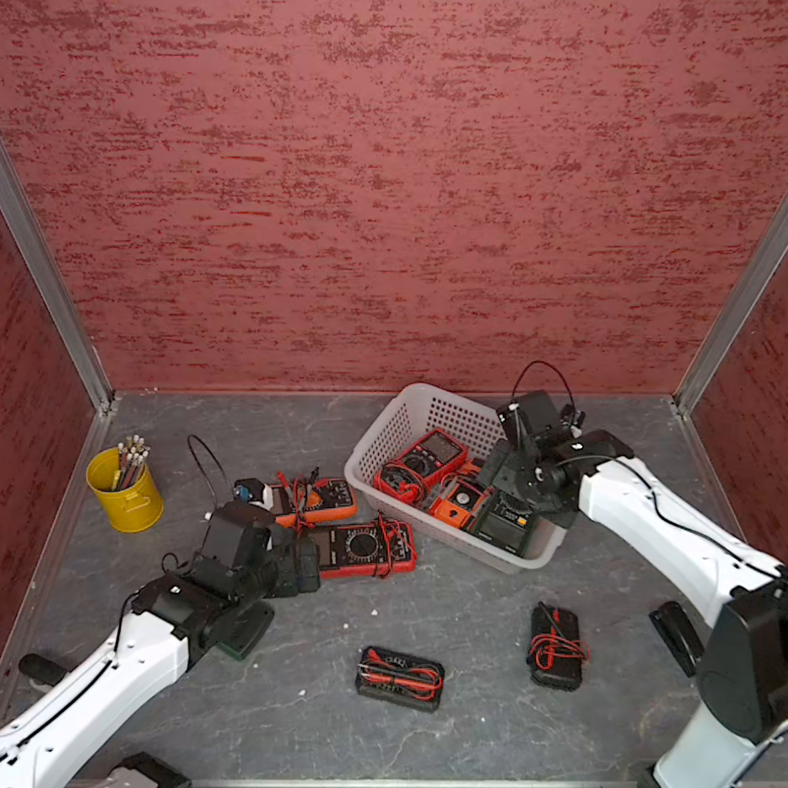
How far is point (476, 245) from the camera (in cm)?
100.4
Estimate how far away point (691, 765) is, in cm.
60.4
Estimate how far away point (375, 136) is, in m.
0.87
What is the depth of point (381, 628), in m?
0.93
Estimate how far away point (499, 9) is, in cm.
75.2
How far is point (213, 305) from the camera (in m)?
1.10
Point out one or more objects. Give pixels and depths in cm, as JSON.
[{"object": "yellow metal pen cup", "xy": [137, 508], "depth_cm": 97.2}, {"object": "pens in cup", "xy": [133, 450], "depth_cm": 91.2}]
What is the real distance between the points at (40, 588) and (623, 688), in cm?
92.5
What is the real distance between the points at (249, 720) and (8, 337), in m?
0.69
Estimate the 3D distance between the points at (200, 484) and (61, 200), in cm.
50.5
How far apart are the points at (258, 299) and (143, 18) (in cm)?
43.5
